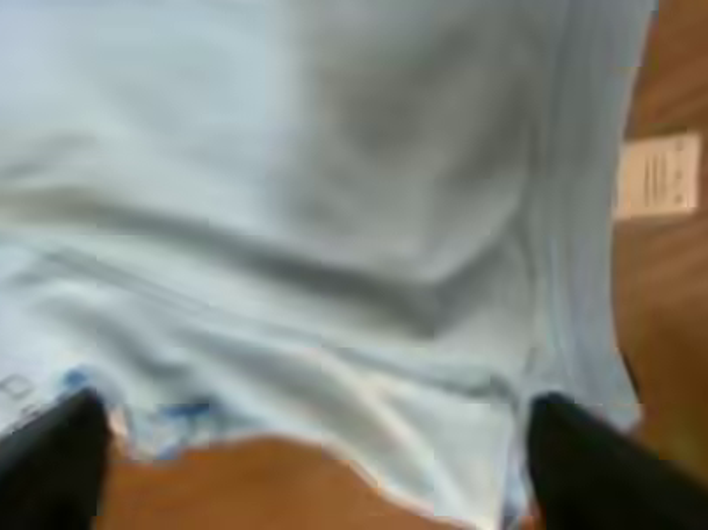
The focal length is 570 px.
<question>Compared to the cloth at (190, 137), is the small white label more to the left or to the right in this photo?</question>
<answer>right</answer>
<question>Is the small white label too wide to fit between the fingers when they open to 5.2 cm? Return a boolean.</question>
<answer>false</answer>
